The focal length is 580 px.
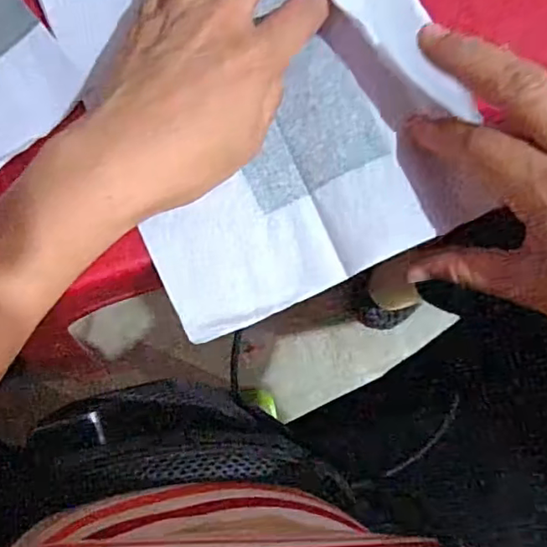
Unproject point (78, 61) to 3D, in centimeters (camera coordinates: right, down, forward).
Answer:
(-10.7, -11.2, 30.7)

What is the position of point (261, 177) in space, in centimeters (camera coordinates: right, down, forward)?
(-1.1, -4.8, 31.1)

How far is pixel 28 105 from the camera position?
300mm

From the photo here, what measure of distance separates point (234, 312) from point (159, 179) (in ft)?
0.284

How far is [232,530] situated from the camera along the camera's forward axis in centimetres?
26.1

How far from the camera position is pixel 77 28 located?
1.013 feet

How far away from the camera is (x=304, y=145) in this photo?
31.8cm

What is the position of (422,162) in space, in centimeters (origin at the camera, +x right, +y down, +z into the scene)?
(6.6, -5.2, 31.7)

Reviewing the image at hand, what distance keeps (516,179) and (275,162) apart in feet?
0.349

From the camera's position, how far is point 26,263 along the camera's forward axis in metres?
0.228

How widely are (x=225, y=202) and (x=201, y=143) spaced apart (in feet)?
0.173

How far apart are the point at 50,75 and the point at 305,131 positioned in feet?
0.453

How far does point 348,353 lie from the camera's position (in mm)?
801

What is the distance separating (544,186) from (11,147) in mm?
246

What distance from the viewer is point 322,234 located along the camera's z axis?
308 mm

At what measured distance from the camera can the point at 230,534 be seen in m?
0.258

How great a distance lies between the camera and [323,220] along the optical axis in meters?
0.310

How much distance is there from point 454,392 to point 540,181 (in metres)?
0.201
